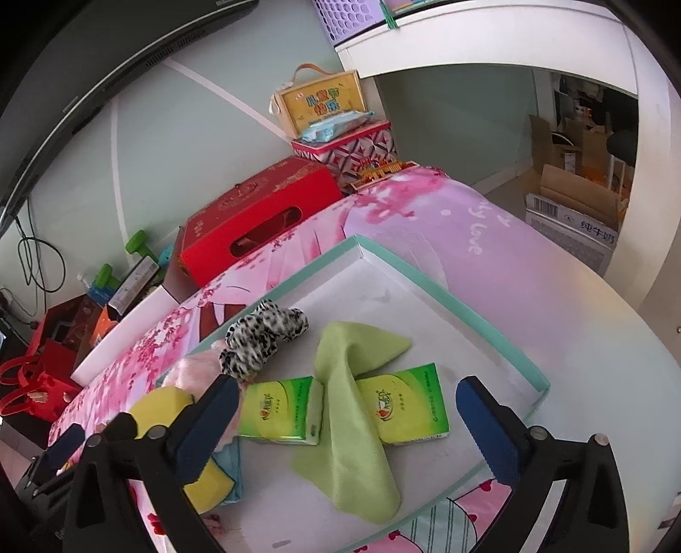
Query: how far away is the spot at <242, 289> from the camera in this shot
Result: The depth is 330mm.
Query: Along the viewing direction, how far away is the spot at <477, 215>?
Result: The depth is 270mm.
Query: Please give distance of the spot at <242, 289> from the spot at <276, 292>.
Result: It comes to 98mm.
Query: How much greater is the camera distance to the spot at <446, 86> than to the spot at <138, 212>?
Result: The gap is 142mm.
Query: Between the spot at <359, 78> and the spot at <446, 86>, how far is it?
Result: Just about 444mm.
Query: closest to cam between the spot at <505, 141> and the spot at <276, 292>?
Result: The spot at <276, 292> is the nearer one.
Query: The spot at <477, 215> is how far from the spot at <505, 141>?
Result: My estimate is 1088mm.
Query: Quick sanity check: the spot at <359, 78> more than 1000mm out from the camera? Return a boolean.
Result: False
